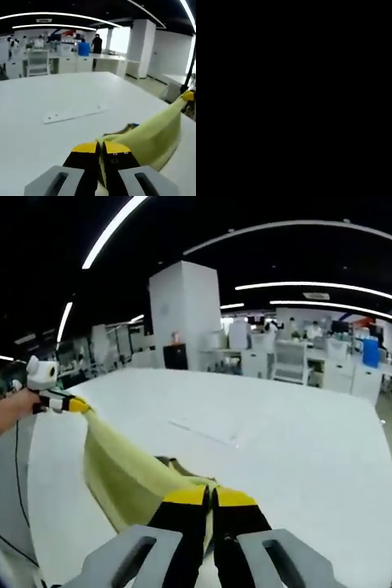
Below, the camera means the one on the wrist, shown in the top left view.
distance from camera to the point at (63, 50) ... 1960 millimetres
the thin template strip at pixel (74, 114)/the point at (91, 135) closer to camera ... the point at (91, 135)
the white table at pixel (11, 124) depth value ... 297 millimetres
